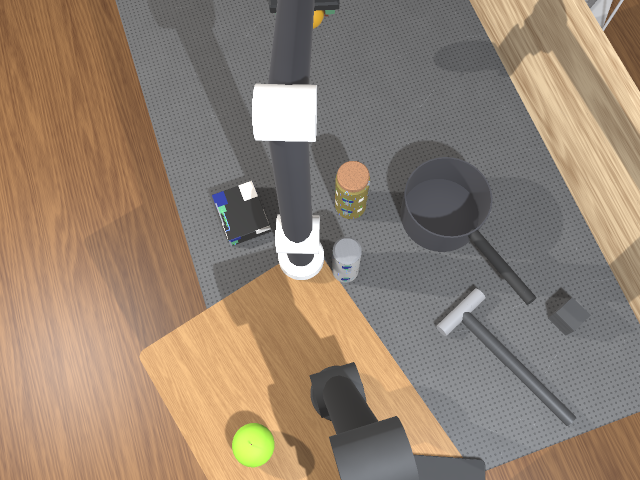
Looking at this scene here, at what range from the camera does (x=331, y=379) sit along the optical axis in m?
1.055

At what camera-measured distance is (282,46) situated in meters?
0.813

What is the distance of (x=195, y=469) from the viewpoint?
1946 millimetres

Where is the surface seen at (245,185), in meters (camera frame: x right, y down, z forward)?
(-0.154, -0.113, 1.284)

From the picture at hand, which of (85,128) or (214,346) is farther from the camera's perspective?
(85,128)

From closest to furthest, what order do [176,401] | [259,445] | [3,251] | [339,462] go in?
[339,462] < [259,445] < [176,401] < [3,251]

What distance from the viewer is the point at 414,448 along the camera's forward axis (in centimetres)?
114.5

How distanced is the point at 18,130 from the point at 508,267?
6.452ft

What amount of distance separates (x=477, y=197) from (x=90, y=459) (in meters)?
1.471

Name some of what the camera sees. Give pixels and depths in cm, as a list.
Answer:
- box (241, 213): 126.4 cm
- hammer (502, 352): 117.6 cm

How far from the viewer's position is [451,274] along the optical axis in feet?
4.112

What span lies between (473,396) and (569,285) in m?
0.300

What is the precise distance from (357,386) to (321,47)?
791 millimetres

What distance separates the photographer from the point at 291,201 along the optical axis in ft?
3.109

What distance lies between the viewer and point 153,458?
1.958m

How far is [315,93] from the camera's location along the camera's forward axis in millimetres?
751

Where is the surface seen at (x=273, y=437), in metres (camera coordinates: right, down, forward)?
(-0.084, 0.357, 1.125)

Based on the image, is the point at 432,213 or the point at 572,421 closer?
the point at 572,421
